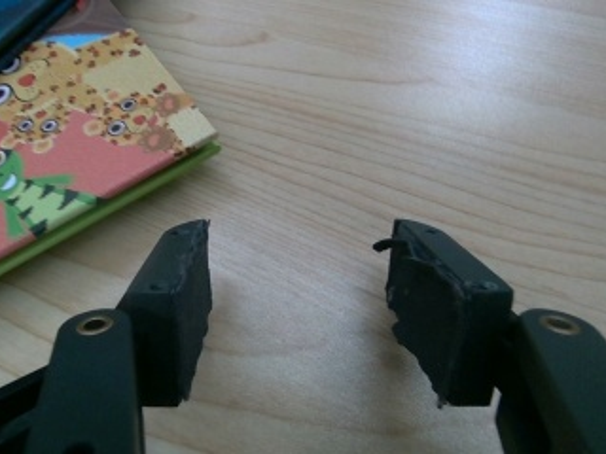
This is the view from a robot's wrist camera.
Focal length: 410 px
farther target (the point at column 231, row 46, the orange animal-print book at column 8, row 199) ... point at column 231, row 46
the point at column 320, row 114 distance from lens (millimetres) ... 143
camera range to the point at column 485, row 171 (millimetres) ... 133
